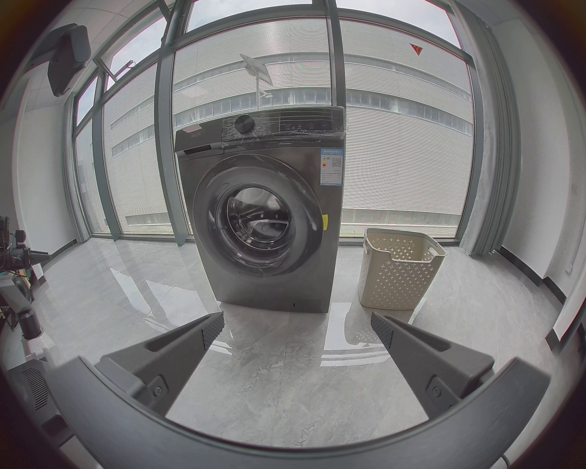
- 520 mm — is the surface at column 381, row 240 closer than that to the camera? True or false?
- False
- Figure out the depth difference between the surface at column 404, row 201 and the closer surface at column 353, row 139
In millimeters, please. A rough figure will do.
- 170 mm
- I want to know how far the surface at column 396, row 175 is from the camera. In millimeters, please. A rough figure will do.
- 1086 mm
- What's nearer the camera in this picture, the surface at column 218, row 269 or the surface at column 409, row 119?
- The surface at column 218, row 269
